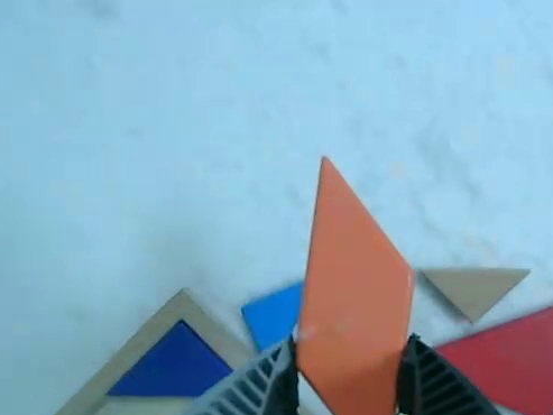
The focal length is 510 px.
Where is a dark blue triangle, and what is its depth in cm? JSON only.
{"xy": [173, 363], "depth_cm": 22.3}
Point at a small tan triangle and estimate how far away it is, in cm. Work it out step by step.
Location: (470, 287)
Endpoints: (473, 267), (473, 322)
Size in pixels = 322 - 267 = 55 px
Real size ≈ 2.4 cm
Distance = focal length × real size / size in pixels = 510 × 2.4 / 55 = 22.3 cm
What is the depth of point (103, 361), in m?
0.234
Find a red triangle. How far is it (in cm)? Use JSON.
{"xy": [532, 353], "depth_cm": 22.2}
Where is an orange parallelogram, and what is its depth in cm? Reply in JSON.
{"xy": [352, 282], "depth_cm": 11.8}
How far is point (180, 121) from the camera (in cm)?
22.6
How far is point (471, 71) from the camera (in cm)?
22.0
